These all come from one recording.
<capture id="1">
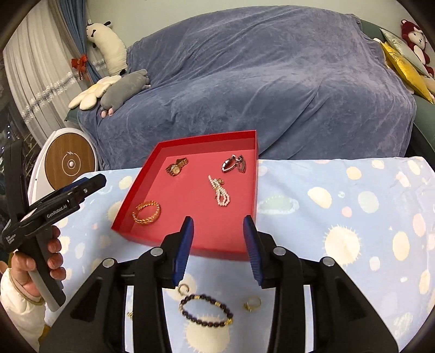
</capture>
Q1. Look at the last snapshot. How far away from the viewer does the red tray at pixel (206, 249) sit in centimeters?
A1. That's 18.9 centimetres.

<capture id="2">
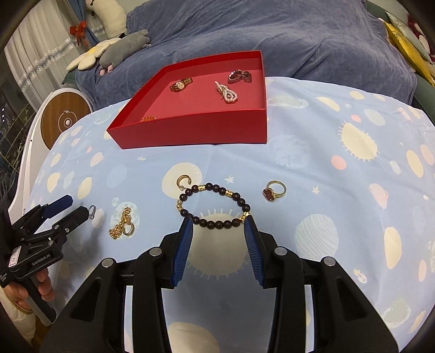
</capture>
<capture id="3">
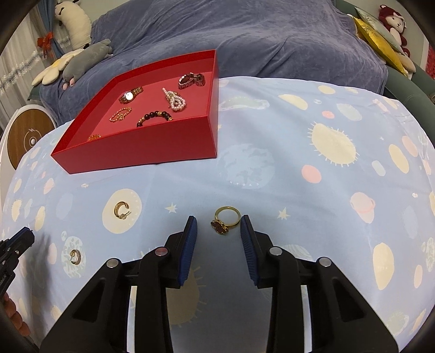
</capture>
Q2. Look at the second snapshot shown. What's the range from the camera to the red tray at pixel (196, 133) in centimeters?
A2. Its depth is about 20.1 centimetres.

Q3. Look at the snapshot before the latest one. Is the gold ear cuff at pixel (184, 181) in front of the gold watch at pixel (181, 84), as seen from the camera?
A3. Yes

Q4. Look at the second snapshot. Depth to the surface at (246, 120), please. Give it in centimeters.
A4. Estimated at 16.8 centimetres.

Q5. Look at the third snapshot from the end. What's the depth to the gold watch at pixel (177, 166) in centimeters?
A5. Roughly 36.6 centimetres from the viewpoint.

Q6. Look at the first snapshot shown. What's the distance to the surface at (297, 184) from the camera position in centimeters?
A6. I'd say 27.1 centimetres.

